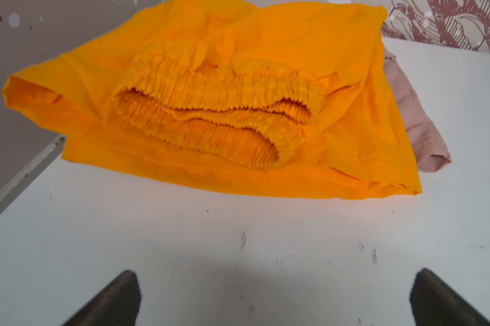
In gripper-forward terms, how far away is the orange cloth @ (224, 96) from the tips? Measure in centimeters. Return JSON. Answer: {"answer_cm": 14.7}
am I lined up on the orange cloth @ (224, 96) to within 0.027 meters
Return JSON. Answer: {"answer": false}
